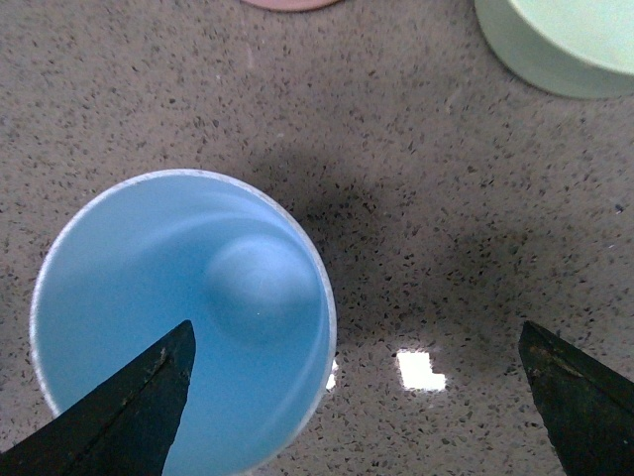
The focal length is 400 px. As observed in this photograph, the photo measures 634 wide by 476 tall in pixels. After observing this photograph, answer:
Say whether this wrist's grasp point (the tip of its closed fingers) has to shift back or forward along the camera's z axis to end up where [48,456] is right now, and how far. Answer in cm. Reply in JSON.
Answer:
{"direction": "back", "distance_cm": 4.2}

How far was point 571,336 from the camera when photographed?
164 millimetres

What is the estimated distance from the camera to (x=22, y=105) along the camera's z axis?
0.191 meters

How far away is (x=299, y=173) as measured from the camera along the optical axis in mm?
178

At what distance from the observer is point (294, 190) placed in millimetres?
177

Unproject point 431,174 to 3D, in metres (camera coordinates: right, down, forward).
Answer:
(0.050, -0.030, 0.173)

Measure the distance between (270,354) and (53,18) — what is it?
0.635 ft

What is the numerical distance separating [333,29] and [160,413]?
17.1 cm

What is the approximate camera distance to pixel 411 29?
0.177 m

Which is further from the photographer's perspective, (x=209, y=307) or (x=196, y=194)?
(x=209, y=307)

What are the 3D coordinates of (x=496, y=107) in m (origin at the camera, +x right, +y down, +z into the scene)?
(0.079, -0.059, 0.172)

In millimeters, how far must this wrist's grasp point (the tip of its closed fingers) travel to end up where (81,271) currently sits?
73

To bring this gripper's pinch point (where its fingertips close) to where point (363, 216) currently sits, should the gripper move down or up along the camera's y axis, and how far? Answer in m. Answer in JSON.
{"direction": "up", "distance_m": 0.034}

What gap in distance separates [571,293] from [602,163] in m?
0.057

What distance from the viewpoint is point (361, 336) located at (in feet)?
0.562

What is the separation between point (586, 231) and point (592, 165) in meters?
0.029

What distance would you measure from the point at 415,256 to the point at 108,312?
119mm

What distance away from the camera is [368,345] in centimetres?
17.1

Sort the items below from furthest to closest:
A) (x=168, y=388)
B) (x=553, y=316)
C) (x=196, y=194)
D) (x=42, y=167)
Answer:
(x=42, y=167) → (x=553, y=316) → (x=196, y=194) → (x=168, y=388)

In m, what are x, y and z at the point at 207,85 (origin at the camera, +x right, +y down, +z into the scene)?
(-0.051, -0.073, 0.184)

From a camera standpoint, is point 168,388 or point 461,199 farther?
point 461,199

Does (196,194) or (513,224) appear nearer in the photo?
(196,194)

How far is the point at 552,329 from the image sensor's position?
16.5cm

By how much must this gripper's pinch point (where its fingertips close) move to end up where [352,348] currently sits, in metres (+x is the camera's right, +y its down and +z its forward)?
(0.007, 0.023, 0.071)

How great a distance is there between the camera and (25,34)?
0.193m

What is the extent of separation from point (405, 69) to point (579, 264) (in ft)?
0.370

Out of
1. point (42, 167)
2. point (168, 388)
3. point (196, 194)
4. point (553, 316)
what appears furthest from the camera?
point (42, 167)
